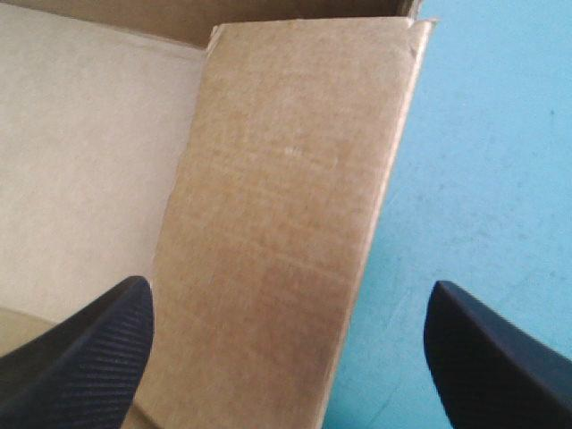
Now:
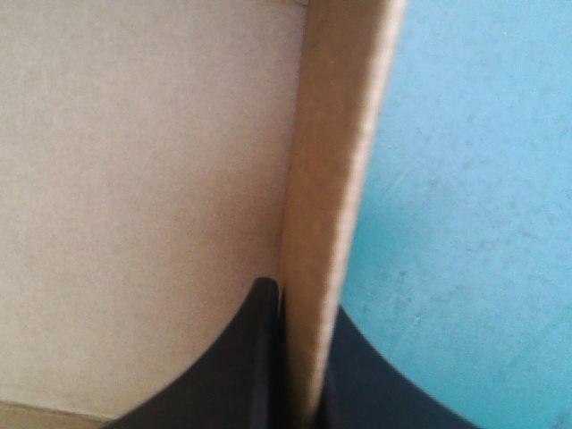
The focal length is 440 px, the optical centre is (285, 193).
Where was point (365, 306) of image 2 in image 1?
[374, 282]
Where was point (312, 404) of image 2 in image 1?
on the gripper
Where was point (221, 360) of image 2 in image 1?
on the gripper
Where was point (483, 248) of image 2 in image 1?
[454, 243]
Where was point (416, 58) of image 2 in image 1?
[407, 117]
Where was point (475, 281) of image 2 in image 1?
[450, 266]
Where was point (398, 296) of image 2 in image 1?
[397, 275]
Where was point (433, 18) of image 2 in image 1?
[417, 93]
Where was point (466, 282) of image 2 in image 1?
[444, 267]
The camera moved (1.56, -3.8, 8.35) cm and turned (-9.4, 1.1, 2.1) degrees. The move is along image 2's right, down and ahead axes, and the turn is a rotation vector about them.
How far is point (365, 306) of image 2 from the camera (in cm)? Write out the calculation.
Same point in image 1: (374, 282)
Lens distortion: small
Corrected for the turn = (374, 282) rotated by (9.4, -1.1, -2.1) degrees = (365, 205)
Shift in y = 205 - 306 = -101 px
Pixels from centre = 205 - 193 = 12 px
Depth = (focal length * move down - pixels from centre * move ahead) / shift = (440 * (-3.8) - 12 * 8.35) / (-101) = (-1672 - 100.2) / (-101) = -1772.2 / (-101) = 17.5 cm
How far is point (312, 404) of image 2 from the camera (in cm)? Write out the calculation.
Same point in image 1: it moves with the camera, so can't triangulate
Depth by eye ≈ 8.0 cm
